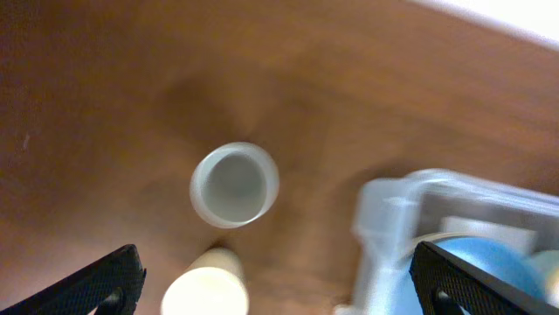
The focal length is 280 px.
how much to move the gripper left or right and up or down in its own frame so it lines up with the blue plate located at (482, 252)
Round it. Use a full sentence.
It's 9 inches to the right and 7 inches down in the gripper's frame.

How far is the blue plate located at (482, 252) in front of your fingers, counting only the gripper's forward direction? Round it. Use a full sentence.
The fingertips would draw level with the blue plate located at (482, 252) after a forward move of 7 inches.

